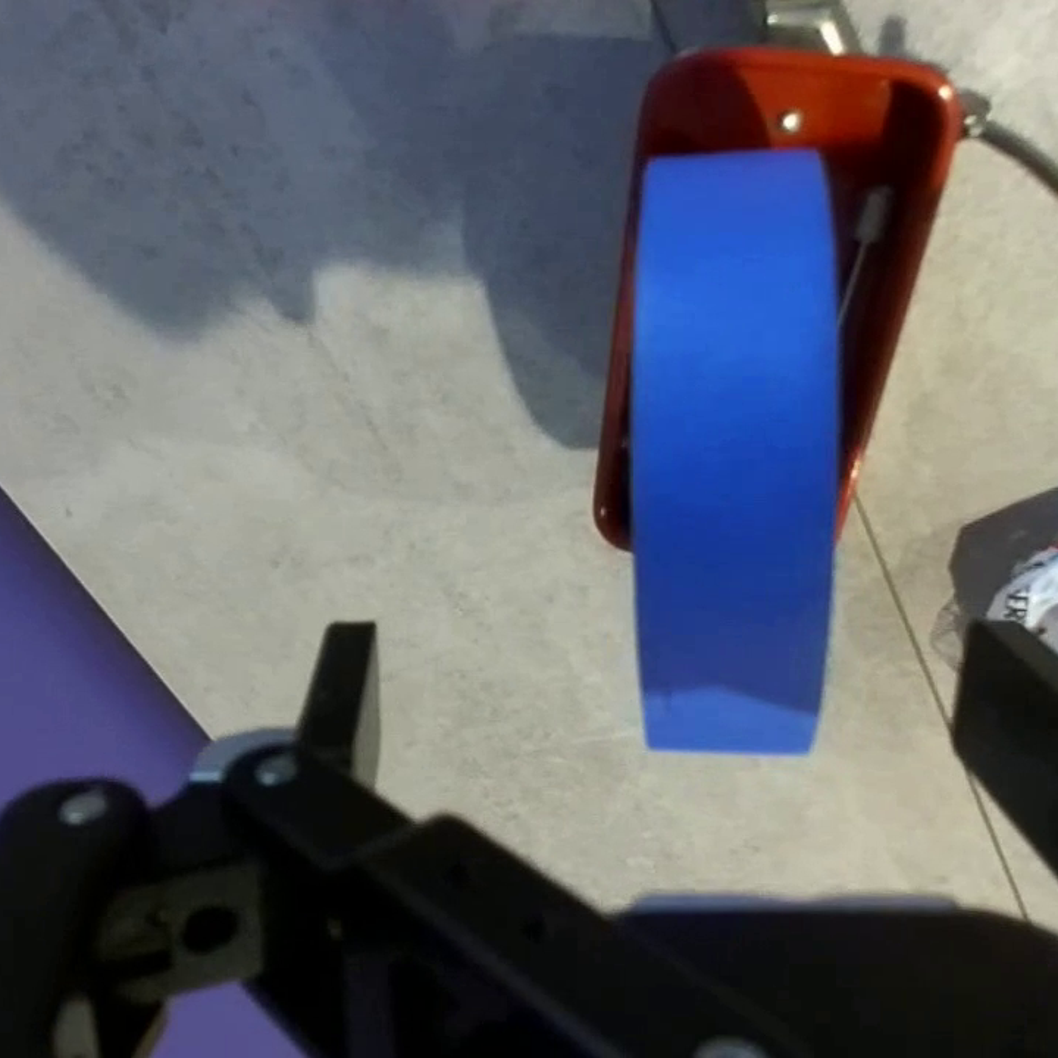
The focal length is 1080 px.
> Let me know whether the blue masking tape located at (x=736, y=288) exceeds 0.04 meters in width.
No
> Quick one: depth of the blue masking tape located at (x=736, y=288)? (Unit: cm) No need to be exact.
13
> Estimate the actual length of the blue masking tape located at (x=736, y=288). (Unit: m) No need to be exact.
0.08
